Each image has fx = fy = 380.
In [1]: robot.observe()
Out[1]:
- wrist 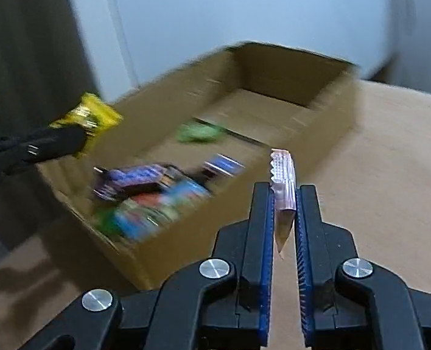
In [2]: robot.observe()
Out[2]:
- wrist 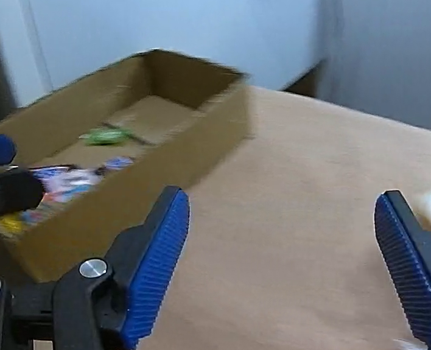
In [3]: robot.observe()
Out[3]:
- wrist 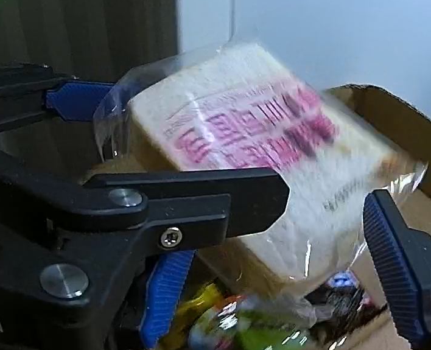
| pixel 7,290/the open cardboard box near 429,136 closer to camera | Pixel 7,290 |
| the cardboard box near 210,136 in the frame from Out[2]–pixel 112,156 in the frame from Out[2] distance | 0.114 meters |
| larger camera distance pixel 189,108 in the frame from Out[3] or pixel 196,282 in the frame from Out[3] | Pixel 196,282 in the frame from Out[3] |
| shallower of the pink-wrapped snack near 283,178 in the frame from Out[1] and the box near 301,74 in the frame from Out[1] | The pink-wrapped snack |
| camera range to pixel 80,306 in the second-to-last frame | 0.073 meters |
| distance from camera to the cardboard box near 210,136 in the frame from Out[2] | 0.318 meters |
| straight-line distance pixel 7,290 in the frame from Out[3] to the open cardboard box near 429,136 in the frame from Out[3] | 0.302 meters |
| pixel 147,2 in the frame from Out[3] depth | 0.250 meters |
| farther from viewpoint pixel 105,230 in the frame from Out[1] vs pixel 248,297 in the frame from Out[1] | Pixel 105,230 in the frame from Out[1] |
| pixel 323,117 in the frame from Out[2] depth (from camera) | 0.377 meters |
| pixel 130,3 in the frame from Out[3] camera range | 0.307 meters |
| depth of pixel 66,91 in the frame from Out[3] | 0.142 meters |
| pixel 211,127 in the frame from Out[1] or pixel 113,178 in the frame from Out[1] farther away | Pixel 211,127 in the frame from Out[1] |
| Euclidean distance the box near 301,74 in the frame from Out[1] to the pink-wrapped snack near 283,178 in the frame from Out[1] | 0.268 meters |
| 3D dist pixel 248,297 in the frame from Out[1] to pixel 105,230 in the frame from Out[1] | 0.234 meters |
